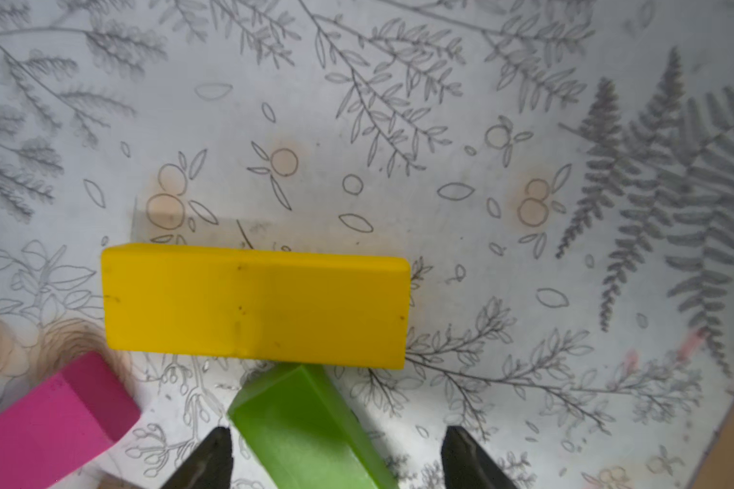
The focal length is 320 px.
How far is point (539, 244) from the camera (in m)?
0.103
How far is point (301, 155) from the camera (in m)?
0.102
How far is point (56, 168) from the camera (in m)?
0.107
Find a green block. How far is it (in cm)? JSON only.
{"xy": [295, 421], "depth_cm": 10.0}
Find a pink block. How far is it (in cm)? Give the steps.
Pixel: (80, 411)
Edges: (15, 403), (66, 474)
Span in pixels = √((66 − 15)² + (474 − 403)²) = 87 px
True span ≈ 2.8 cm
Distance = focal length × true span / span in pixels = 320 × 2.8 / 87 = 10.3 cm
